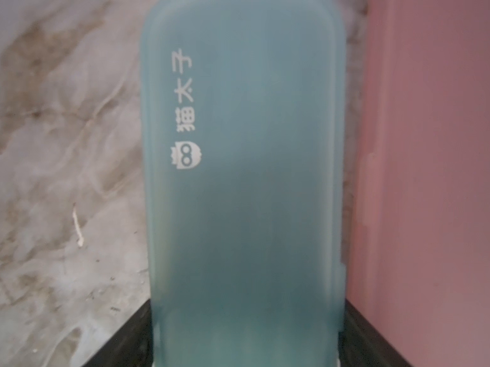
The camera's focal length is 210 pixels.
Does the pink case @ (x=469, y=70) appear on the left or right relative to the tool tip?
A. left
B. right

B

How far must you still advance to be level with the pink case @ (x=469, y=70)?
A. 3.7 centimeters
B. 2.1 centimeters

A

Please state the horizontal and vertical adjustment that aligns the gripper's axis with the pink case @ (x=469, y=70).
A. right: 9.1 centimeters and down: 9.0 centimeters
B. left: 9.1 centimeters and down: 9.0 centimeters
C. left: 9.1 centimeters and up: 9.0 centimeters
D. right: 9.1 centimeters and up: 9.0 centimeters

D

